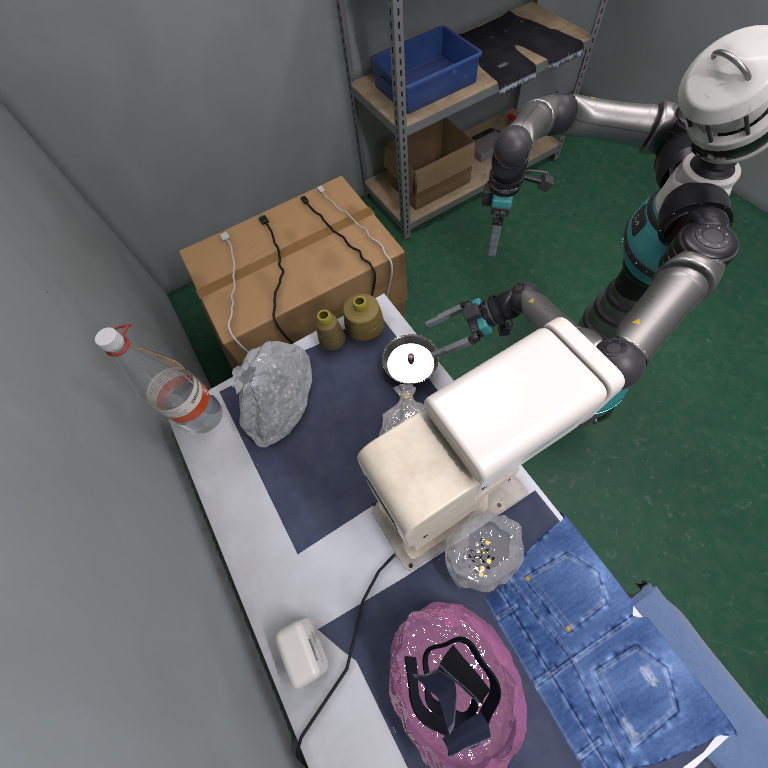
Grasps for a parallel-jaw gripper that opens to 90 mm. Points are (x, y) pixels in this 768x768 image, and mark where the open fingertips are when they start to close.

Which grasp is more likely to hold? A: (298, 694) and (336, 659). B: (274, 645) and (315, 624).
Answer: B

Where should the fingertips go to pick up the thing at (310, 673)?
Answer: [[279, 662], [317, 629]]

